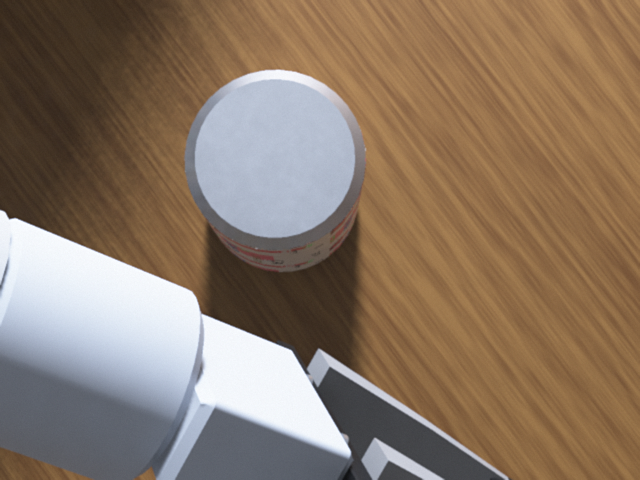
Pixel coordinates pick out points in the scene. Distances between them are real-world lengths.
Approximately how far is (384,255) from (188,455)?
0.332 meters

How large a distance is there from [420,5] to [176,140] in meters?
0.123

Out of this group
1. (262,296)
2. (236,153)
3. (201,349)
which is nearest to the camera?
(201,349)

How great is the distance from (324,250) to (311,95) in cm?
8.8

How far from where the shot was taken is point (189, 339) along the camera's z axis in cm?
37.5

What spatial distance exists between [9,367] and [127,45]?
366 millimetres

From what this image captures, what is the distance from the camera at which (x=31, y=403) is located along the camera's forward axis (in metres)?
0.360

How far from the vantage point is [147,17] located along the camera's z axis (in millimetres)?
703

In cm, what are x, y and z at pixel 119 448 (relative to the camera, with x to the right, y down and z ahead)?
(-4.7, 4.9, 37.1)

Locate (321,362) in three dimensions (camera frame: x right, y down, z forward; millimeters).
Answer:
(0, 34, 435)

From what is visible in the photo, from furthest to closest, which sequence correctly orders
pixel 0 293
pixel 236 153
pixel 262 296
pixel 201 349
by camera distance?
1. pixel 262 296
2. pixel 236 153
3. pixel 201 349
4. pixel 0 293

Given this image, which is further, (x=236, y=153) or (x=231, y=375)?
(x=236, y=153)

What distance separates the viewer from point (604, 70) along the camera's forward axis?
701 millimetres

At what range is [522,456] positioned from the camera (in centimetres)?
68.6

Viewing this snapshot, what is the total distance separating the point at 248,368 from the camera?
401 millimetres

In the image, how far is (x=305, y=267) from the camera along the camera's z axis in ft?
2.239

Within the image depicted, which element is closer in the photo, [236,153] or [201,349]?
[201,349]

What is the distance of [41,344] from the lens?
1.170 feet

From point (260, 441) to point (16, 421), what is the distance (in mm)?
57

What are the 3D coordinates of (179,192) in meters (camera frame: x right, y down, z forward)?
(-0.062, -0.021, 0.696)

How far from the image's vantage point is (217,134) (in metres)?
0.575
